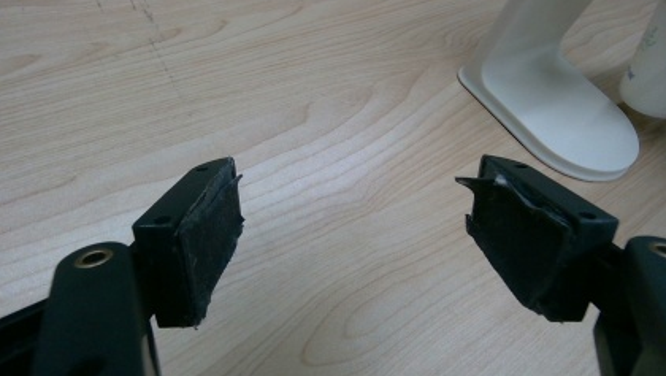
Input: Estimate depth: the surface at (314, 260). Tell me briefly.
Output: Looks like 17.2 centimetres.
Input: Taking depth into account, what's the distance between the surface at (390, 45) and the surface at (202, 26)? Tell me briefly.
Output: Just about 14.3 centimetres.
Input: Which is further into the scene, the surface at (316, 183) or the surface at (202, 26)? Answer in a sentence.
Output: The surface at (202, 26), it's more distant.
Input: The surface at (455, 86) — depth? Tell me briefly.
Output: 26.4 centimetres or so.
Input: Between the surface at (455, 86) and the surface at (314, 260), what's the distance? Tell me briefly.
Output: Close to 17.9 centimetres.
